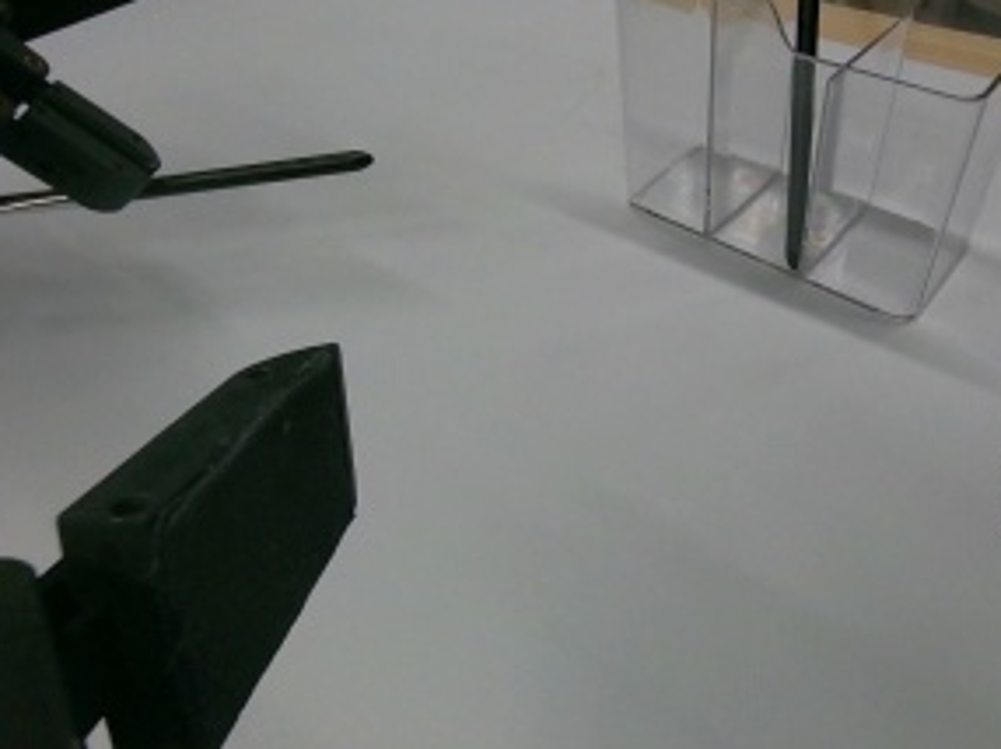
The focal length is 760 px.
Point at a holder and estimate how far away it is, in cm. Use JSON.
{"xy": [936, 19], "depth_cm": 24.9}
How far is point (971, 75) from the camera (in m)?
0.248
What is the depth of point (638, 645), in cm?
18.9
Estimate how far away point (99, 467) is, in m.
0.238
